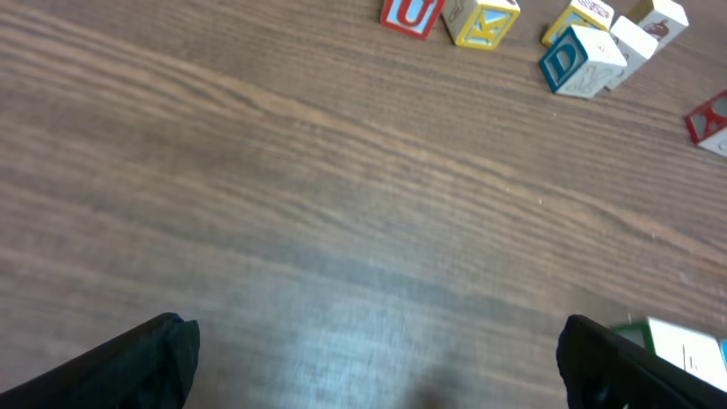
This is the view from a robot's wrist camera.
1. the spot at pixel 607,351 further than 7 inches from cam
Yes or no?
no
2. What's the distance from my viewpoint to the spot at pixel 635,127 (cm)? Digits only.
24.3
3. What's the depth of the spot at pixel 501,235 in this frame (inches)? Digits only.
6.6
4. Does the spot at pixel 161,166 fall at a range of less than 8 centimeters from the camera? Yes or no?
no
